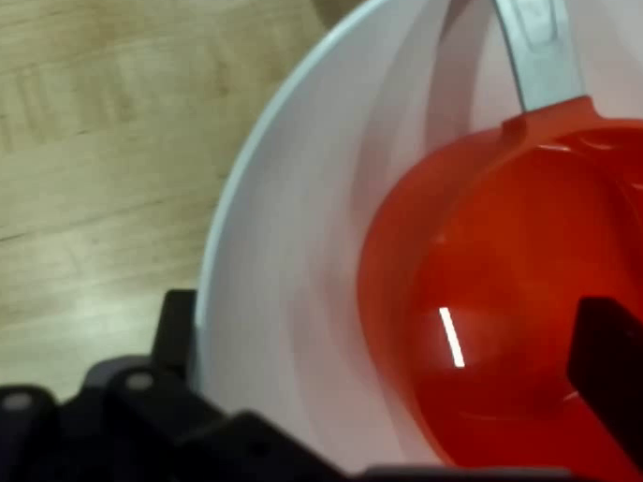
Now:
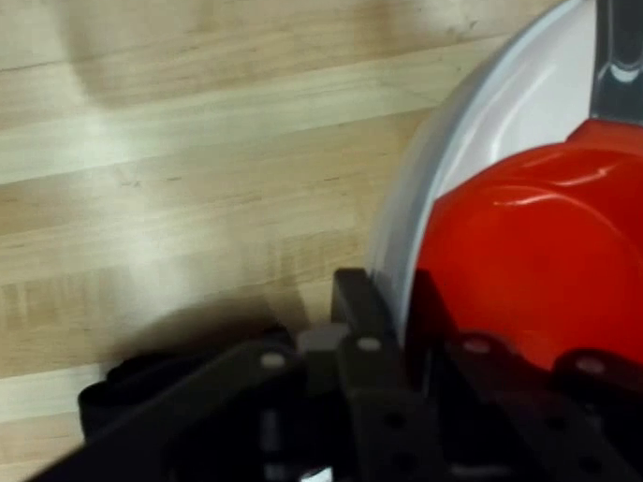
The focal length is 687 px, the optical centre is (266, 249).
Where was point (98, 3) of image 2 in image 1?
[89, 146]
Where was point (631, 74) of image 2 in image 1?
moved
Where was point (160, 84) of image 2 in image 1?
[182, 258]
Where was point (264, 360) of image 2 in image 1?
on the gripper
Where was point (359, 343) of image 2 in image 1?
on the gripper
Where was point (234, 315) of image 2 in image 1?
out of view
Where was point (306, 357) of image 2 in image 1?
on the gripper
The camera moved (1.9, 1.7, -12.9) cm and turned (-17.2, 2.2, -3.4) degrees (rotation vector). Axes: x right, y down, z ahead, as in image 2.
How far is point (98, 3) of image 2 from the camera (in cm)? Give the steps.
In image 1: (89, 146)
Lens distortion: small
With the camera's turn undone = (89, 146) rotated by (17.2, -2.2, 3.4) degrees = (55, -97)
Parallax in y = -97 - 3 = -100 px
Pixels from centre = -97 - 249 = -346 px
Depth = (focal length · move down - pixels from centre · move ahead) / parallax = (687 · 1.7 - (-346) · (-12.9)) / (-100) = (1167.9 - 4463.4) / (-100) = -3295.5 / (-100) = 33.0 cm
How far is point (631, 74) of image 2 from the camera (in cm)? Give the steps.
In image 1: it moved, so can't triangulate
Estimated depth ≈ 17.2 cm
